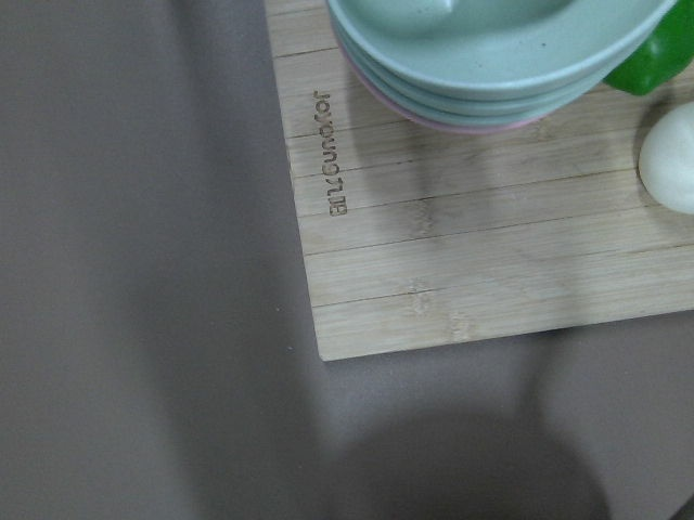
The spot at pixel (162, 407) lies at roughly 31.9 centimeters from the camera.
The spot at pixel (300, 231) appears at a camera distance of 29.1 centimeters.
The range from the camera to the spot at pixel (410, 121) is 28.1 centimeters.
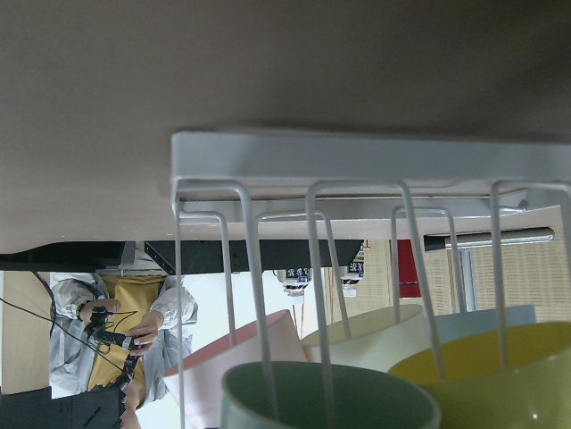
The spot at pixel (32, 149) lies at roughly 13.7 centimeters from the camera.
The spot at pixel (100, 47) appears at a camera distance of 7.8 centimeters.
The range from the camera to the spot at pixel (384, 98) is 10.9 centimeters.
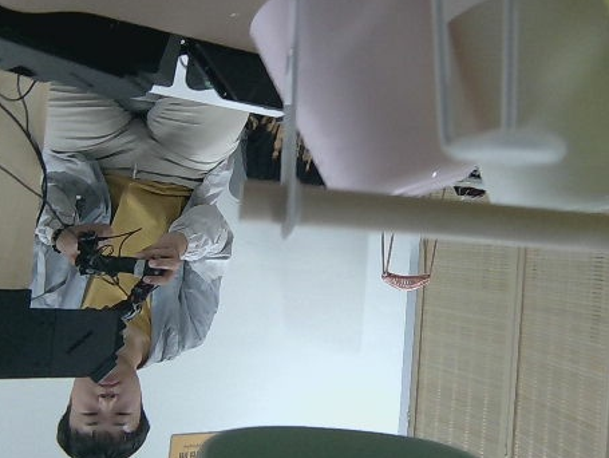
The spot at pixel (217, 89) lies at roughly 58.3 centimeters from the camera.
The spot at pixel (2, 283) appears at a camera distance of 101.6 centimeters.
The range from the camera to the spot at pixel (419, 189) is 22.2 centimeters.
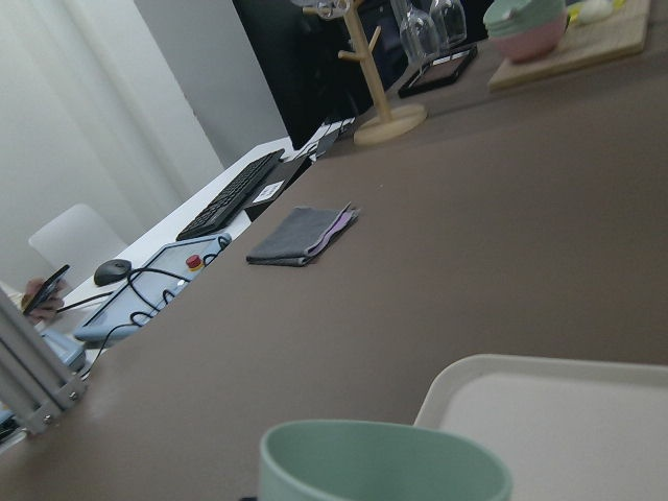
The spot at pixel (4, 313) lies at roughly 50.0 centimeters from the camera.
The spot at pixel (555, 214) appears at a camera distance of 56.8 centimeters.
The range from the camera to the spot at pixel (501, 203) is 62.8 centimeters.
